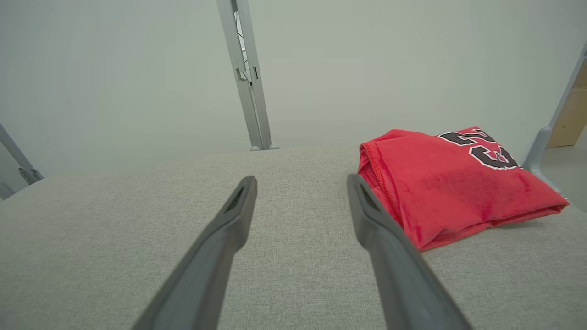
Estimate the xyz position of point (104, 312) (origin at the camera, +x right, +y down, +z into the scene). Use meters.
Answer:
(-0.195, 0.154, 0.225)

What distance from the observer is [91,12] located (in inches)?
24.20

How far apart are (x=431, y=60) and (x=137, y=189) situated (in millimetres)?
800

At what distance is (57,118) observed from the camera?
31.33 inches

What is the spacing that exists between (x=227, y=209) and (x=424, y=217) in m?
0.227

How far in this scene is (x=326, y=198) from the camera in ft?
1.086

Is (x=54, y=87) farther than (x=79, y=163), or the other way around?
(x=79, y=163)

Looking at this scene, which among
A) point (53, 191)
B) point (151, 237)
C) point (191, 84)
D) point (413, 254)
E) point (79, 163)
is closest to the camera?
point (413, 254)

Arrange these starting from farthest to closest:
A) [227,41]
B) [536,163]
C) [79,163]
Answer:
[79,163] → [536,163] → [227,41]

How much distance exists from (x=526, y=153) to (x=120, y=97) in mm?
1432

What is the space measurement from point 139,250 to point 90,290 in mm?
61

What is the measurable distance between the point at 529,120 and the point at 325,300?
94.9 cm

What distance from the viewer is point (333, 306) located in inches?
8.29

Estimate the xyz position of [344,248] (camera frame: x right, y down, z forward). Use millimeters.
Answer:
(59, 96, 258)

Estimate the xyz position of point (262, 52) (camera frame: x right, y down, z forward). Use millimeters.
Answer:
(-88, -325, 656)

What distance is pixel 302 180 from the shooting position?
377 mm

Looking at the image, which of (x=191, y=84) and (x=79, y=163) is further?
(x=79, y=163)

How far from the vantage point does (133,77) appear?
71.0 cm

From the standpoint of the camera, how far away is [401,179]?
266 millimetres

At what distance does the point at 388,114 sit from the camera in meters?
0.735

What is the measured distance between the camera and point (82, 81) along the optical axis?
28.40 inches

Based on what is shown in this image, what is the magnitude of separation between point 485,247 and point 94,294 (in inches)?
17.11

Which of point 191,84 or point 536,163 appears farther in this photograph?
point 536,163
